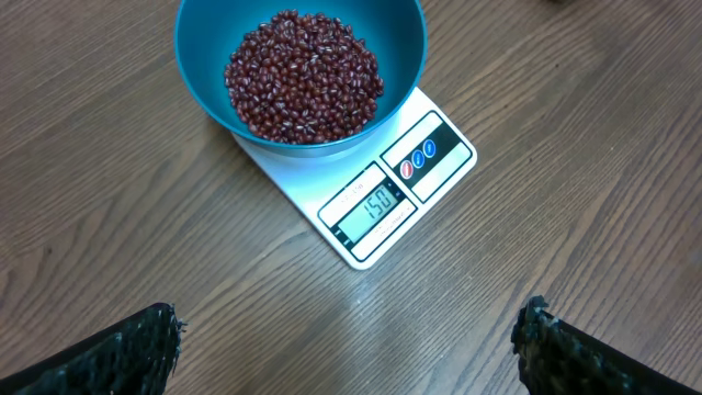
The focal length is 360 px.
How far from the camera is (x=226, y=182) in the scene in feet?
1.018

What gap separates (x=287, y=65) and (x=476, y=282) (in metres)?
0.236

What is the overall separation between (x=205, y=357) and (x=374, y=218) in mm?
171

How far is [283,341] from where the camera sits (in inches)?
11.12

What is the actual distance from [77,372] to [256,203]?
249mm

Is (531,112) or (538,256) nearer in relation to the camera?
(538,256)

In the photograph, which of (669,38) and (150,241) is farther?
(669,38)

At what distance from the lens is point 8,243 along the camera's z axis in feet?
0.939

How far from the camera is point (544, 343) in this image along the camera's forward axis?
0.085m

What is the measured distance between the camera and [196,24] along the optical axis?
24.7 cm

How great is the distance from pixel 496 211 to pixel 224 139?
0.253 meters

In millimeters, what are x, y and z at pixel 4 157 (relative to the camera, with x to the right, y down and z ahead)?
(-298, -36, 303)

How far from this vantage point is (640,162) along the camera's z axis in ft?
1.126

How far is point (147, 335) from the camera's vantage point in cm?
8.3

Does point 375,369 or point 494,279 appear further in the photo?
point 494,279

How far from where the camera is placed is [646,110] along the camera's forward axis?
1.176ft

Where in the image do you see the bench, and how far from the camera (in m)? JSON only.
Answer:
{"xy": [131, 219], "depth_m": 0.297}

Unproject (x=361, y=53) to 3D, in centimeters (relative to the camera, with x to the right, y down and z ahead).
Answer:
(0.7, -12.2, 29.8)
